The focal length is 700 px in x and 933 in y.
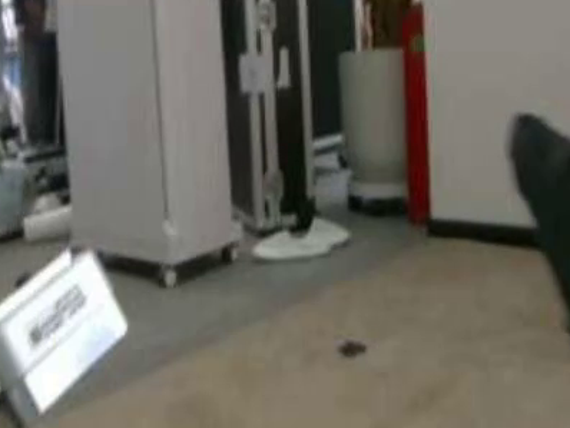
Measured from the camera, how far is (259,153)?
7.825 feet

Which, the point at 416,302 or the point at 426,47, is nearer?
the point at 416,302

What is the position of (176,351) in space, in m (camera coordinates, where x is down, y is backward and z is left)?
(0.241, -1.645, 0.258)

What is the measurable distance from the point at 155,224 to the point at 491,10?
1.069 metres

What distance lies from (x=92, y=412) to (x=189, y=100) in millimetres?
850

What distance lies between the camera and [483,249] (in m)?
2.164

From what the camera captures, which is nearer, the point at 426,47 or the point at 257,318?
the point at 257,318

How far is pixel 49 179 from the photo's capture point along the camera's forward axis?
9.133 feet

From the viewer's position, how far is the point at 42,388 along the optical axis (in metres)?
0.217

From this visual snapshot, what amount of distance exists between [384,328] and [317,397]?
0.346 metres

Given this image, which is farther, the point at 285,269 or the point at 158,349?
the point at 285,269

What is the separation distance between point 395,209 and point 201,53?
0.905 metres

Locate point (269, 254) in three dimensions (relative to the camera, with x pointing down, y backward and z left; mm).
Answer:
(92, -2221, 54)

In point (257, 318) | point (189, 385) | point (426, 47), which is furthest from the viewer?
point (426, 47)

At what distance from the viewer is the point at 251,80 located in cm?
237.2

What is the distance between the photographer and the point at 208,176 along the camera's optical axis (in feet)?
6.827

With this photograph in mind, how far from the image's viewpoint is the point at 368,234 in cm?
248.5

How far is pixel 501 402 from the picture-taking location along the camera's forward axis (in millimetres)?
1299

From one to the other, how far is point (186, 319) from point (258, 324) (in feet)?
0.658

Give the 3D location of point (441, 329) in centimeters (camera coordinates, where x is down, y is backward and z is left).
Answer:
(19.0, -162.3, -34.1)

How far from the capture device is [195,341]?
1.693m

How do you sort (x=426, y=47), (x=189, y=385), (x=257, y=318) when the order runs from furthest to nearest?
(x=426, y=47), (x=257, y=318), (x=189, y=385)

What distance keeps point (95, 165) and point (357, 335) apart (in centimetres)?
96.6
